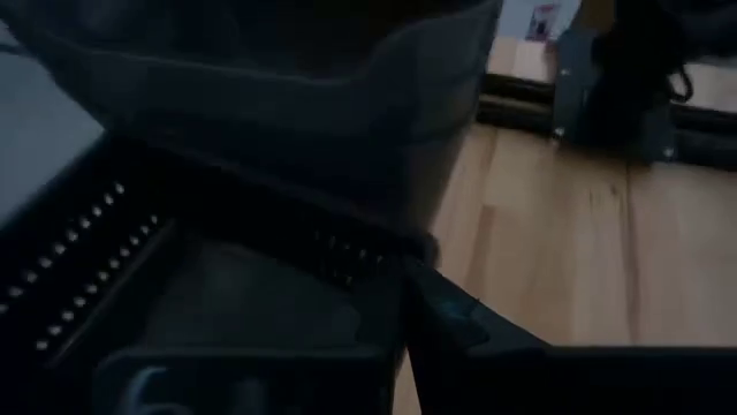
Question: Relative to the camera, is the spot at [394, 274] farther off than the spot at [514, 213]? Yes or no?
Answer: no

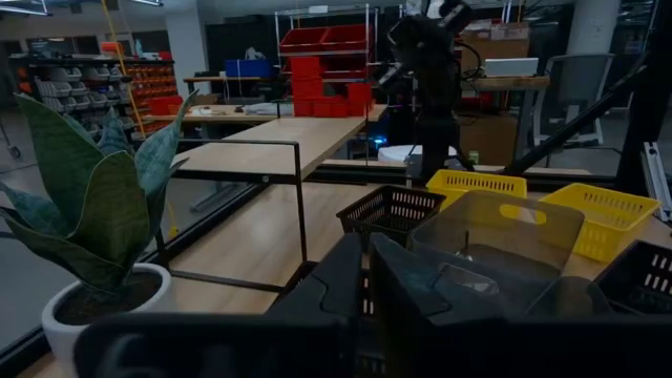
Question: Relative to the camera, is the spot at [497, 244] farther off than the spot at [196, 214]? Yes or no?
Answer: no

